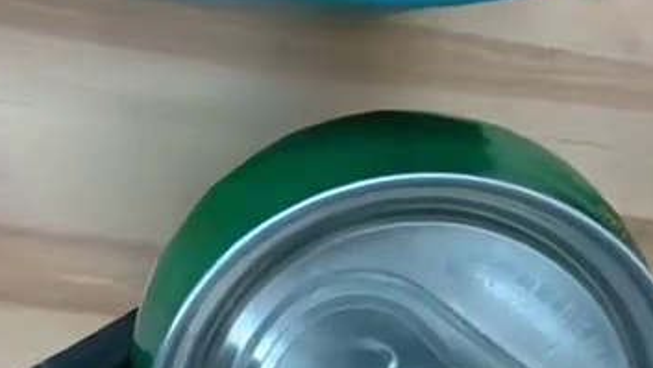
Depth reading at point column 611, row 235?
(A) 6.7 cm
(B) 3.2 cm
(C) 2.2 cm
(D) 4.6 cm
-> (A)
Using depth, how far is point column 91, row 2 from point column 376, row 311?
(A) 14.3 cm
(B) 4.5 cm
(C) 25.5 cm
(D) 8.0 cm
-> (A)
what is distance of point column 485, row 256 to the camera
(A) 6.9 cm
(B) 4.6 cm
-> (A)
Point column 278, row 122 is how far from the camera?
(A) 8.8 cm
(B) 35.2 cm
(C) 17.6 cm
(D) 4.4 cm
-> (C)
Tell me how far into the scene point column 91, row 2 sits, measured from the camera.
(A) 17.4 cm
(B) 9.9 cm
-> (A)
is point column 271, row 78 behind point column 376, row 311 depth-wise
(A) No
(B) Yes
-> (B)
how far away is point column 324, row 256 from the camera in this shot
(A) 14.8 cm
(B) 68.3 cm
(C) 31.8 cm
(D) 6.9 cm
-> (D)
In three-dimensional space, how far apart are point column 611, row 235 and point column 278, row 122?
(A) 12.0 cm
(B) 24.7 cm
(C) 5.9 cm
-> (A)
